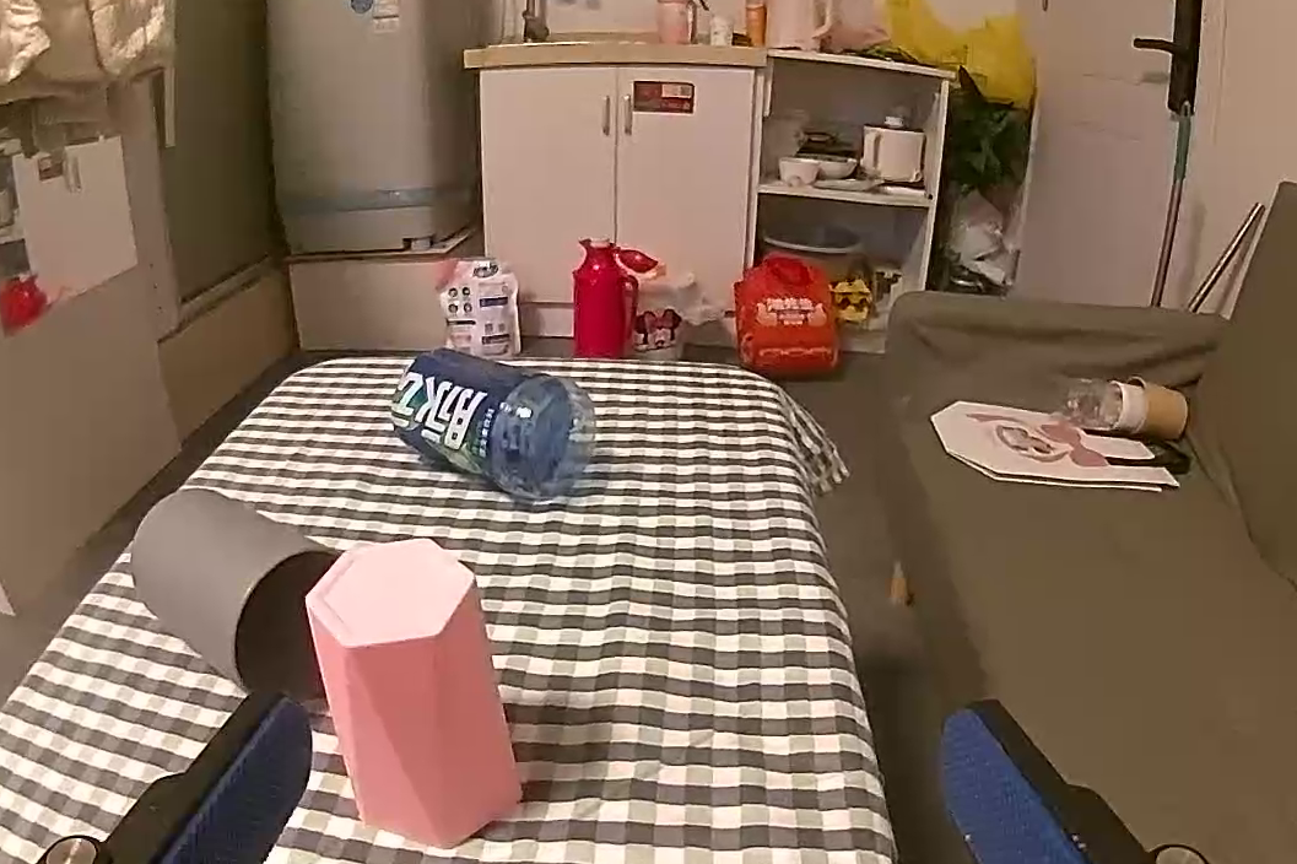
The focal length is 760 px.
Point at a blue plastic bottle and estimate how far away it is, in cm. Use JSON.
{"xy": [509, 427], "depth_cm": 40.4}
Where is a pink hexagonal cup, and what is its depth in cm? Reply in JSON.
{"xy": [394, 616], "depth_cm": 21.2}
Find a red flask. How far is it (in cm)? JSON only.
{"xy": [605, 289], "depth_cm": 161.1}
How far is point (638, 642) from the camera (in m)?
0.334
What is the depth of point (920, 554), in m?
0.867
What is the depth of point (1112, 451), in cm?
91.1
